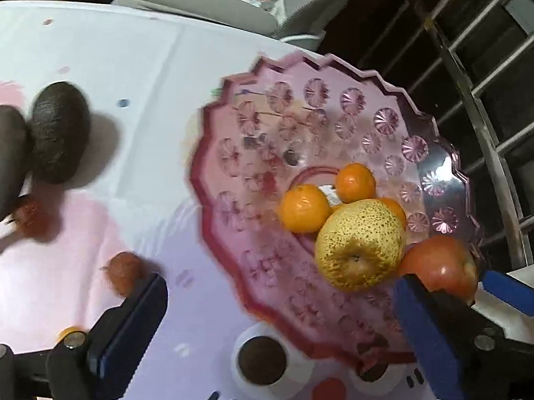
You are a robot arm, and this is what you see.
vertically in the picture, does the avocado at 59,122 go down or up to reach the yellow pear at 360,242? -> Down.
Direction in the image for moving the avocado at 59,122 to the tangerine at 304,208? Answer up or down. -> Down.
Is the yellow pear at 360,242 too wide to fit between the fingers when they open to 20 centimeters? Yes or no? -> No.
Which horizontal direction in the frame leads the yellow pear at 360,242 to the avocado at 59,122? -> Left.
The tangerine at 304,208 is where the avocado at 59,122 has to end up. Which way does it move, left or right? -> Right.
